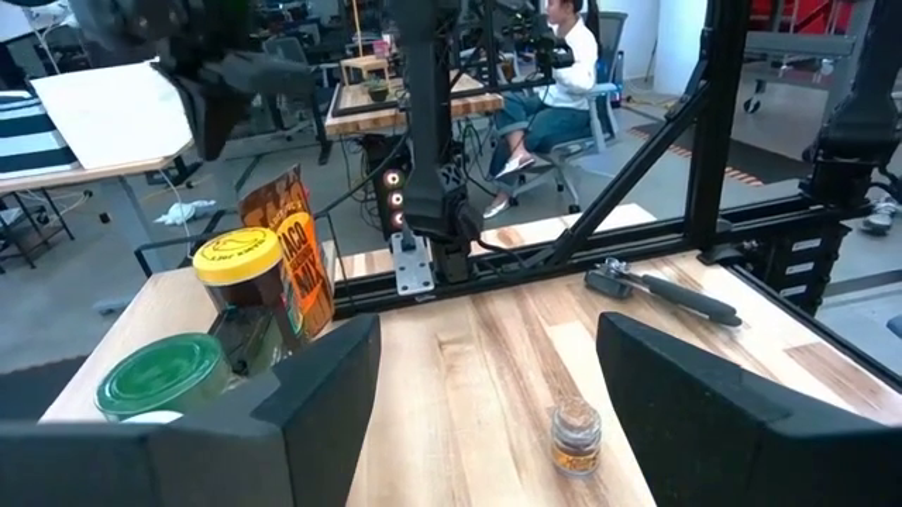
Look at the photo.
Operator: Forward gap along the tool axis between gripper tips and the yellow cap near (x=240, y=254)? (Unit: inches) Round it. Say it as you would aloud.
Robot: six inches
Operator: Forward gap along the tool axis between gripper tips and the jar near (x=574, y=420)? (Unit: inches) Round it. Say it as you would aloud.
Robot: eight inches
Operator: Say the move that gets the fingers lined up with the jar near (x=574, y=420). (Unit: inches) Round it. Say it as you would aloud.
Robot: right: three inches, down: eight inches
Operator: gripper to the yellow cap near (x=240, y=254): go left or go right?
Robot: left
